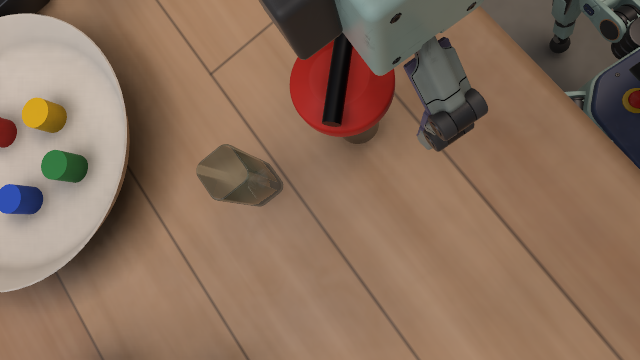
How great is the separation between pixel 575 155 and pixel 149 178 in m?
0.37

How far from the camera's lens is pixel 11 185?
373 millimetres

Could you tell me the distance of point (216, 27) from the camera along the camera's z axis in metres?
0.39

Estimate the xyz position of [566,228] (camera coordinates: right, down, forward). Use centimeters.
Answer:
(18.9, 3.7, 30.4)

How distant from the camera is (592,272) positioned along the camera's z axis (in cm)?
29.7

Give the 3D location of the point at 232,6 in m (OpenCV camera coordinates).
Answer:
(-0.085, -0.168, 0.384)

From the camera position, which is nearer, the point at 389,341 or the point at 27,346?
the point at 389,341

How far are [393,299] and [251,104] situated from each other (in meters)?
0.21

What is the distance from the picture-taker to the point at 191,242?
0.36 m

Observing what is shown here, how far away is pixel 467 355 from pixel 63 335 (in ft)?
1.21

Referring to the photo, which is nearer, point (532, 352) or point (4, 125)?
point (532, 352)

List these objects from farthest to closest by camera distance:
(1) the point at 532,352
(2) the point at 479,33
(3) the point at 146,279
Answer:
(3) the point at 146,279 > (2) the point at 479,33 > (1) the point at 532,352

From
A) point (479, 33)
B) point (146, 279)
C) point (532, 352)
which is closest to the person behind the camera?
point (532, 352)

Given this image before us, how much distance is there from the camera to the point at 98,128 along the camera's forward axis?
0.39 metres

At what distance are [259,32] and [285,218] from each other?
178 millimetres

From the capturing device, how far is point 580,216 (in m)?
0.30

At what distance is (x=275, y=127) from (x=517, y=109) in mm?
205

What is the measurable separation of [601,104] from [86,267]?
85.9cm

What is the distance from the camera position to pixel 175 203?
37.2cm

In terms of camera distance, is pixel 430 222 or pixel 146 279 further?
pixel 146 279

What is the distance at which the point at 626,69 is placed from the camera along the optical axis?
73.4cm

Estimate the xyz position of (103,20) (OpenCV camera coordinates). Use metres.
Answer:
(-0.226, -0.166, 0.412)

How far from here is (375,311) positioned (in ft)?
1.06
